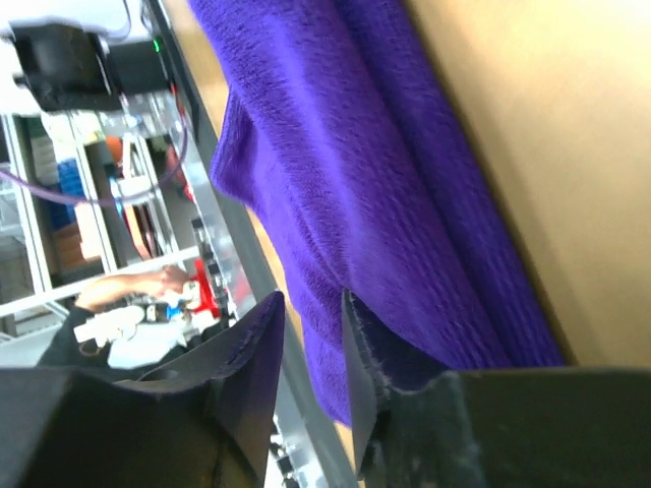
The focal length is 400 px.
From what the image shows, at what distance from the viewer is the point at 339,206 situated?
128 millimetres

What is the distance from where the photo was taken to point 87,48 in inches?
16.84

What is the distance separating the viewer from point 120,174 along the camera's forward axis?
95.54 inches

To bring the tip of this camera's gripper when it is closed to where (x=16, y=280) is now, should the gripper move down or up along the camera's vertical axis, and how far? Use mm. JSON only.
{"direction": "down", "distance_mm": 153}

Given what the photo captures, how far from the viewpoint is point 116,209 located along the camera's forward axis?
2264mm

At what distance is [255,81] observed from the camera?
135 mm

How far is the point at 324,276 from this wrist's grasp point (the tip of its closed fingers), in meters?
0.013

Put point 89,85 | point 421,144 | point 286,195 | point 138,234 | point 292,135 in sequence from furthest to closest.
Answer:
point 138,234, point 89,85, point 286,195, point 292,135, point 421,144

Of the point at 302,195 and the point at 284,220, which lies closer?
the point at 302,195

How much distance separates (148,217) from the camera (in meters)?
2.152

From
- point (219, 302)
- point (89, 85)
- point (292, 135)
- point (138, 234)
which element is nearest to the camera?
point (292, 135)

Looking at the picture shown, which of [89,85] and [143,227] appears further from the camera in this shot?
[143,227]

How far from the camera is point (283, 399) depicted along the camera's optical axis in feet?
1.672

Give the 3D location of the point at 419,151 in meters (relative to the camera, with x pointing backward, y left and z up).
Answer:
(-0.110, -0.025, 0.026)

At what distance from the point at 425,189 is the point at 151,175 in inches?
99.33

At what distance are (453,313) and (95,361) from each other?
124.6 cm

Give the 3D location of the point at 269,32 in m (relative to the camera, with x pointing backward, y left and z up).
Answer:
(-0.125, 0.018, 0.067)

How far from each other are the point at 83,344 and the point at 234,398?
3.995 ft

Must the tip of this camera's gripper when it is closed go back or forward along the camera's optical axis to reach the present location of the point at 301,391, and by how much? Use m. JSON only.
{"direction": "forward", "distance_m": 0.226}

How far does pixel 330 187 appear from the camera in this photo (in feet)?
0.420

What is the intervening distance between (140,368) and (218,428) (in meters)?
1.283

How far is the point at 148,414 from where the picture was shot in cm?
4.4

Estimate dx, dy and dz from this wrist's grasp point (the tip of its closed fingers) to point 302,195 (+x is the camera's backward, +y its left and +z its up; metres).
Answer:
(0.013, 0.003, 0.036)

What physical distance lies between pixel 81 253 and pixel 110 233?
0.176 metres

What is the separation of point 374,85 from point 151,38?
0.449m

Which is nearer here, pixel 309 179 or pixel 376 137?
pixel 376 137

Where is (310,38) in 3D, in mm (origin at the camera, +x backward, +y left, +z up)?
(-115, 5, 60)
